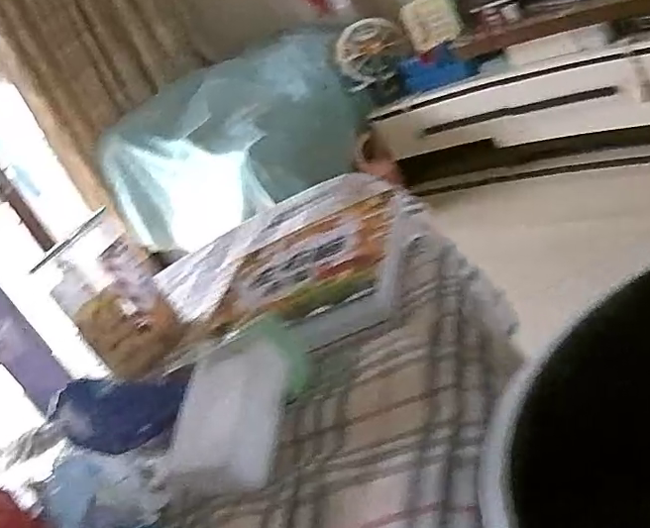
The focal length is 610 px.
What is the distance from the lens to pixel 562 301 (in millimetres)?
1189

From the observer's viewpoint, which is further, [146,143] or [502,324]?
[146,143]

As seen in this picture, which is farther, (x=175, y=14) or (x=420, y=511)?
(x=175, y=14)

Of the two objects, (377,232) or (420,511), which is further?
(377,232)

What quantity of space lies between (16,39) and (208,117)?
41.28 inches

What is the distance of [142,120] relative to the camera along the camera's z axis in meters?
2.488

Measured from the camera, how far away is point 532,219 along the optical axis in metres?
1.564

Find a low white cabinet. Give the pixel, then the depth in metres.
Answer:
(589, 97), 1.561 metres

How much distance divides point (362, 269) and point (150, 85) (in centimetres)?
270.7

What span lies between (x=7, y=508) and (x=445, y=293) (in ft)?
1.010

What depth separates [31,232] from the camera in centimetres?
256.1

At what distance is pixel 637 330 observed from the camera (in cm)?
22.7

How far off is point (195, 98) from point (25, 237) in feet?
3.279

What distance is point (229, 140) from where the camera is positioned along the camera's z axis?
2.072 meters

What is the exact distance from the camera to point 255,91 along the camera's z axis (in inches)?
88.12

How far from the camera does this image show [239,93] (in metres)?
2.278

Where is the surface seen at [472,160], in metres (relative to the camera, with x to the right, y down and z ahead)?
(0.471, -0.352, 1.976)

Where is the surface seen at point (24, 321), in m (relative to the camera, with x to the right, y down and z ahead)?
(-0.340, 0.045, 0.629)
